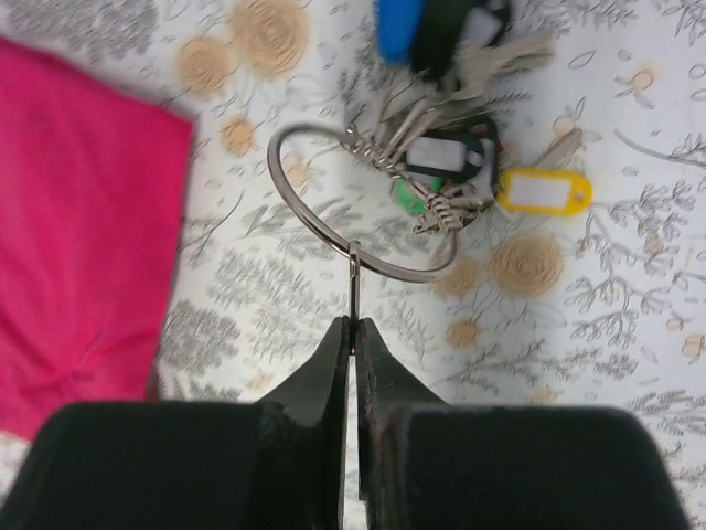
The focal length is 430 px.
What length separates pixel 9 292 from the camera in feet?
0.931

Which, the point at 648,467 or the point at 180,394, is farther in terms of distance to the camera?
the point at 180,394

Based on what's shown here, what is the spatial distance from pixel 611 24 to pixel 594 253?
0.109m

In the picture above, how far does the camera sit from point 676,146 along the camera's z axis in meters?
0.205

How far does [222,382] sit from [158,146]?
0.167 metres

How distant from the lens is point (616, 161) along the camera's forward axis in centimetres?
21.2

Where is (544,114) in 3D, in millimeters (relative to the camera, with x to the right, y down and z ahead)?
(92, -76, 209)

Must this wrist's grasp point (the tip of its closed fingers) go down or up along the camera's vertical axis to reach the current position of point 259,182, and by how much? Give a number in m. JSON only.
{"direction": "up", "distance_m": 0.068}

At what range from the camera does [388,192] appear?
236mm

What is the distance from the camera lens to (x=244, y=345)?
292mm

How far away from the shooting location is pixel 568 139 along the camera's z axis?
0.695 feet

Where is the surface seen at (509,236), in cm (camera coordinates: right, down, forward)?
(8.3, -1.8, 23.5)

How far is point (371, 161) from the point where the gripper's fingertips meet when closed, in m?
0.111

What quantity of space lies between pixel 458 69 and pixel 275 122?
0.097 metres

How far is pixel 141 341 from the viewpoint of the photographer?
28.6cm

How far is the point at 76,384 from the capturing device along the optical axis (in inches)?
12.04

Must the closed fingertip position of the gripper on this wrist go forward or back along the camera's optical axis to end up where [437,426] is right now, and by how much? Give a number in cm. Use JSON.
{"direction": "back", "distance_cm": 11.6}

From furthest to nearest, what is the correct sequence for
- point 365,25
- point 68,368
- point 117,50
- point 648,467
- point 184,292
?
point 68,368 > point 184,292 > point 117,50 > point 365,25 > point 648,467

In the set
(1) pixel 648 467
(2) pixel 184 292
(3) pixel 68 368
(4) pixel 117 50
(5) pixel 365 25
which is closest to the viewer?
(1) pixel 648 467

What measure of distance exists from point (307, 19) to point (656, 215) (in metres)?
0.202

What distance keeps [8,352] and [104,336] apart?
8.3cm

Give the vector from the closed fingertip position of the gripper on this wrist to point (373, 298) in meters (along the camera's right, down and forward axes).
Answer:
(0.011, -0.001, 0.114)

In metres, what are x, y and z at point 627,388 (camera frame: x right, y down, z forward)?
(0.164, 0.072, 0.259)

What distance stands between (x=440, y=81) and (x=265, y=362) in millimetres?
205

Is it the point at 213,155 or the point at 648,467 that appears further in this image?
the point at 213,155

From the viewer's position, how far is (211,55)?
223mm
